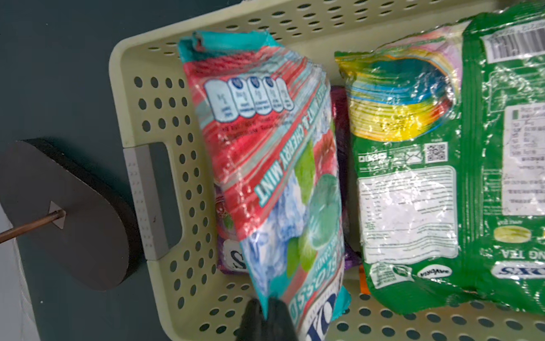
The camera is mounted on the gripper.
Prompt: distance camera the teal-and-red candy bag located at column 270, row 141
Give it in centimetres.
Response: Approximately 9.4 centimetres.

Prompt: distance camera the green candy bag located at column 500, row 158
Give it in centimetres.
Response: Approximately 15.9 centimetres.

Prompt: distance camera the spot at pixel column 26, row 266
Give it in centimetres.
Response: Approximately 38.9 centimetres.

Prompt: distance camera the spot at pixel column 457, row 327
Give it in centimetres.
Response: Approximately 18.6 centimetres.

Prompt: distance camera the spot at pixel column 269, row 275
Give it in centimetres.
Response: Approximately 8.8 centimetres.

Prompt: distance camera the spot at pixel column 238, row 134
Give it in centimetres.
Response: Approximately 8.2 centimetres.

